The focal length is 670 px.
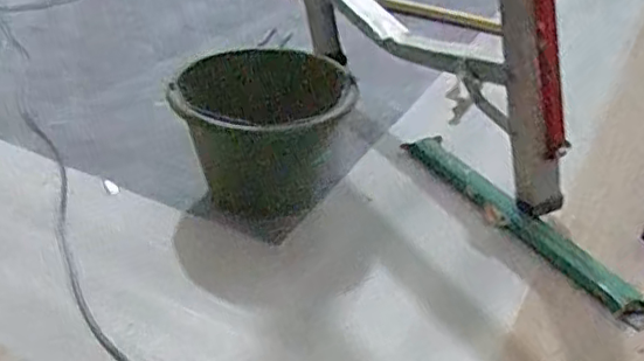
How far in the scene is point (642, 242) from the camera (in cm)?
92.2

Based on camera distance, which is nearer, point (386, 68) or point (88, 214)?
point (88, 214)

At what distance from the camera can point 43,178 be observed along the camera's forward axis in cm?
98.0

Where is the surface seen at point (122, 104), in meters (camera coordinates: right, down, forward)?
(-0.352, -0.134, 1.158)

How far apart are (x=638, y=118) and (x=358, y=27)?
0.54m

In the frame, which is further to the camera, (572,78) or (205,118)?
(572,78)

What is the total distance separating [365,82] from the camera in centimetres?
129.4

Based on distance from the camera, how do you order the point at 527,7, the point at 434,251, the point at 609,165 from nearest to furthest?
the point at 527,7, the point at 434,251, the point at 609,165

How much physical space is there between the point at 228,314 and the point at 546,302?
380 mm

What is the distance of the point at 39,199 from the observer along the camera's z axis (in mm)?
929

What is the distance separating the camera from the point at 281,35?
154.8 cm

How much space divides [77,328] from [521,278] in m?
0.54

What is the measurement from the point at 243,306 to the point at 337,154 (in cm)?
34.0

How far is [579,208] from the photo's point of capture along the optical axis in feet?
3.21

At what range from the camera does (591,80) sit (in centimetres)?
135.0

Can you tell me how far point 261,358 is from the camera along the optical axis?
0.72 meters

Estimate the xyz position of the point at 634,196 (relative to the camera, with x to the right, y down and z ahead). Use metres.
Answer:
(0.462, 0.026, 1.028)

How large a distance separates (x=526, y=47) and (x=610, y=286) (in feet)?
1.01

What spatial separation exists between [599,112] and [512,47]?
50.0cm

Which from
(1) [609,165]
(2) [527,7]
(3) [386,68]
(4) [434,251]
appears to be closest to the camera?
(2) [527,7]

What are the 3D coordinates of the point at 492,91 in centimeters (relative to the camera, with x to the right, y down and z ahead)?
(21.6, -11.2, 87.6)

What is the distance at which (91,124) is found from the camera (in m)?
1.16
